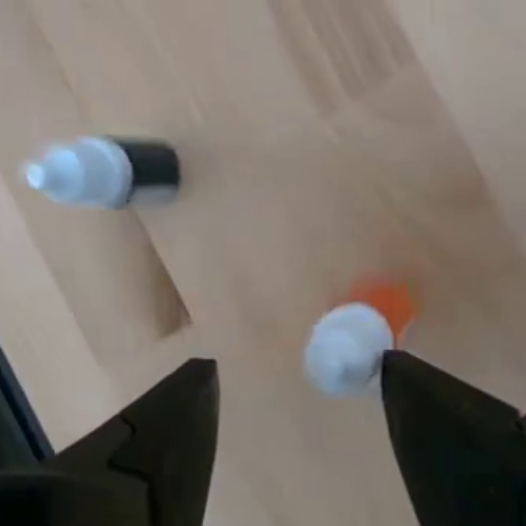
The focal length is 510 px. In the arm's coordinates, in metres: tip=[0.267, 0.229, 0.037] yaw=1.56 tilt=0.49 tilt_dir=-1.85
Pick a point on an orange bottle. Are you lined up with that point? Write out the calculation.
Orange bottle: pixel (353, 339)
Spot straight below the gripper: (302, 368)
Gap right in the picture ≈ 0.011 m
Gap up in the picture ≈ 0.008 m
Picture right, in the arm's axes = (cos(yaw), sin(yaw)) = (cos(1.56), sin(1.56)) = (0.011, 1.000)
Picture up, in the arm's axes = (-sin(yaw), cos(yaw)) = (-1.000, 0.011)
Move = gap right × picture right + gap up × picture up = 0.011 × (0.011, 1.000) + 0.008 × (-1.000, 0.011) = (-0.008, 0.011) m
Target = tip + move = (0.267, 0.229) + (-0.008, 0.011) = (0.259, 0.240) m
Length of the move = √((-0.008)² + 0.011²) = 0.014 m
Lined up (within 0.02 m)? 0.014 < 0.02, so yes
